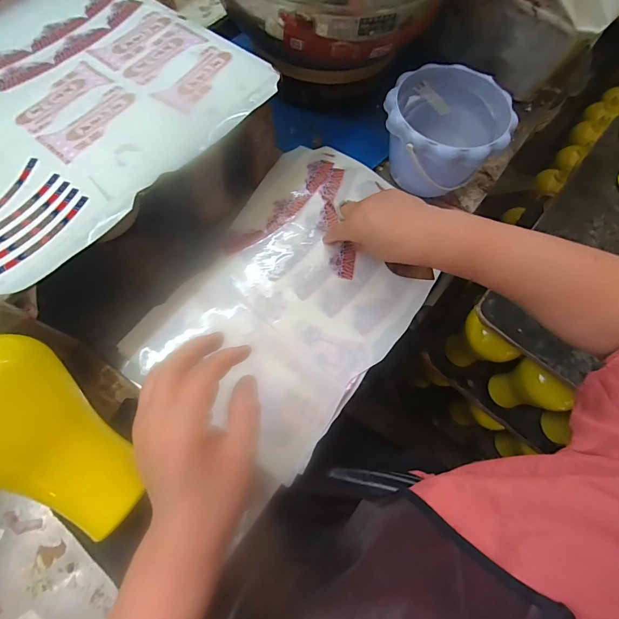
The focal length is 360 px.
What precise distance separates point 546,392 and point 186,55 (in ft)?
2.358

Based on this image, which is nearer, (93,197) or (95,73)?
(93,197)

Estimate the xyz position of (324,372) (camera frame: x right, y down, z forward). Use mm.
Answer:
(18, 75, 426)

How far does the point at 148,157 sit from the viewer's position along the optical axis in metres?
0.371

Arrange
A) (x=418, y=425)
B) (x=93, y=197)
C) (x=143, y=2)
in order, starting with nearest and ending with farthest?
(x=93, y=197)
(x=143, y=2)
(x=418, y=425)

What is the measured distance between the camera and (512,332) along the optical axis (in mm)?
551

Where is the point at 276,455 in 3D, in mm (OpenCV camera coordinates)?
(-36, 157, 384)

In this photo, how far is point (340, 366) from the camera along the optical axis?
428mm

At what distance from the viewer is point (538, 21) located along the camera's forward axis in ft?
1.642

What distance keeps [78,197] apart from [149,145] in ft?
0.297

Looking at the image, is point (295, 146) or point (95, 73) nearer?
point (95, 73)

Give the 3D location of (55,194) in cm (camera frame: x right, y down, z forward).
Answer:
(-25.2, -11.5, 35.5)

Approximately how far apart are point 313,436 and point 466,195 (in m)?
0.420

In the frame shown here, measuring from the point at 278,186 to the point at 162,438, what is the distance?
0.399m

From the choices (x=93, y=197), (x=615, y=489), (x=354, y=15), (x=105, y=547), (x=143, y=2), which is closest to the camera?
(x=615, y=489)

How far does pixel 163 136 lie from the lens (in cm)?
37.8

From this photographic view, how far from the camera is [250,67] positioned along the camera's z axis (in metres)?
0.418

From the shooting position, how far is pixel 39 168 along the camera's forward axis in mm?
368

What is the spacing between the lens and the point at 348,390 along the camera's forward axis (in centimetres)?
41.8

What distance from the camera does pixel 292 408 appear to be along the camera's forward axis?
406 millimetres

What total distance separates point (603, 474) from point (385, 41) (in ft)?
1.610

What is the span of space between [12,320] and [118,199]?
5.65 inches

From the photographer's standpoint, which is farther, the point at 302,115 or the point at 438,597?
the point at 302,115
